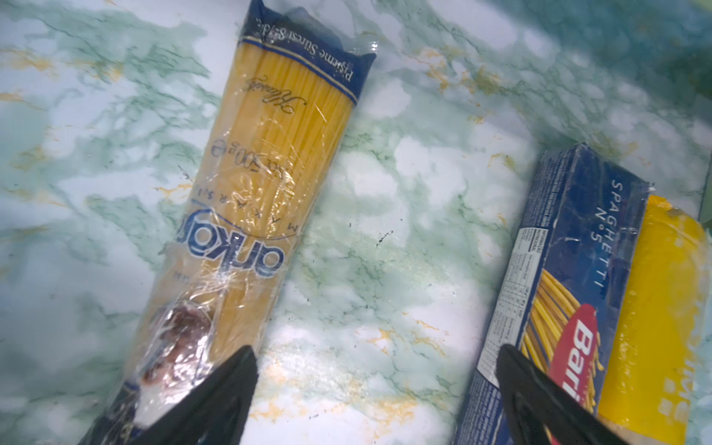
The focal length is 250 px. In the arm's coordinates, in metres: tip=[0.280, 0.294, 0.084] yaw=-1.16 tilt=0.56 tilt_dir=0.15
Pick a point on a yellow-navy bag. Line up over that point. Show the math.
Yellow-navy bag: pixel (270, 154)
Going straight down, the gripper lands at: (355, 303)
Offset right in the image ~ -0.049 m
Offset up in the image ~ 0.085 m
Image right, in the arm's axes = (cos(yaw), sin(yaw)) = (cos(-1.16), sin(-1.16)) = (0.399, -0.917)
Image up, in the arm's axes = (-sin(yaw), cos(yaw)) = (0.917, 0.399)
Move = offset right * image right + offset up * image up = -0.049 * (0.399, -0.917) + 0.085 * (0.917, 0.399) = (0.058, 0.079) m
Target = tip + move = (0.280, 0.294) + (0.058, 0.079) = (0.338, 0.373) m
Distance to move = sqrt(0.058**2 + 0.079**2) = 0.098 m
Already lined up (within 0.02 m)? 0.098 >= 0.02, so no
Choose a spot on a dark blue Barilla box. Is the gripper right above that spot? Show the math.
Dark blue Barilla box: pixel (570, 247)
Going straight down, the gripper lands at: (355, 303)
Offset right in the image ~ 0.128 m
Offset up in the image ~ 0.037 m
Image right, in the arm's axes = (cos(yaw), sin(yaw)) = (cos(-1.16), sin(-1.16)) = (0.399, -0.917)
Image up, in the arm's axes = (-sin(yaw), cos(yaw)) = (0.917, 0.399)
Move = offset right * image right + offset up * image up = 0.128 * (0.399, -0.917) + 0.037 * (0.917, 0.399) = (0.085, -0.103) m
Target = tip + move = (0.280, 0.294) + (0.085, -0.103) = (0.365, 0.191) m
Distance to move = sqrt(0.085**2 + (-0.103)**2) = 0.134 m
Lined up (within 0.02 m)? 0.134 >= 0.02, so no
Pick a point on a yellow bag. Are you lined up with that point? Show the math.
Yellow bag: pixel (663, 308)
Going straight down, the gripper lands at: (355, 303)
Offset right in the image ~ 0.210 m
Offset up in the image ~ -0.004 m
Image right, in the arm's axes = (cos(yaw), sin(yaw)) = (cos(-1.16), sin(-1.16)) = (0.399, -0.917)
Image up, in the arm's axes = (-sin(yaw), cos(yaw)) = (0.917, 0.399)
Move = offset right * image right + offset up * image up = 0.210 * (0.399, -0.917) + (-0.004) * (0.917, 0.399) = (0.080, -0.194) m
Target = tip + move = (0.280, 0.294) + (0.080, -0.194) = (0.360, 0.100) m
Distance to move = sqrt(0.080**2 + (-0.194)**2) = 0.210 m
Lined up (within 0.02 m)? 0.210 >= 0.02, so no
